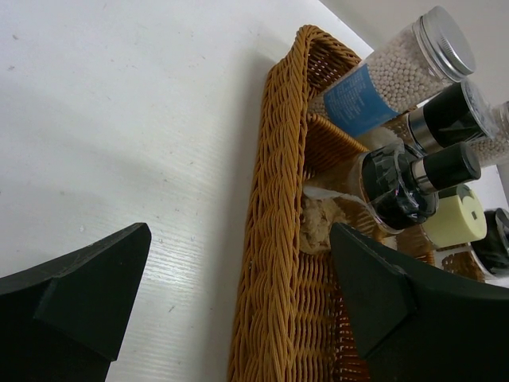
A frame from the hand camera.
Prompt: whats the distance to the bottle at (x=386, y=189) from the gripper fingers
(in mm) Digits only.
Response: 105

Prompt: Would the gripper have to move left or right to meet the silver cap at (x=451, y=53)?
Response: right

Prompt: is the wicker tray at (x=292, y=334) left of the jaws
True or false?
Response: False

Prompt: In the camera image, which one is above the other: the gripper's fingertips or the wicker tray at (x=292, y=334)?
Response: The gripper's fingertips

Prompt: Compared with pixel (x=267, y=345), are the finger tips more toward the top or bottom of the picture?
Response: Top

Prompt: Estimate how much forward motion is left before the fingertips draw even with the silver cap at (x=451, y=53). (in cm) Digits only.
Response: 13.3

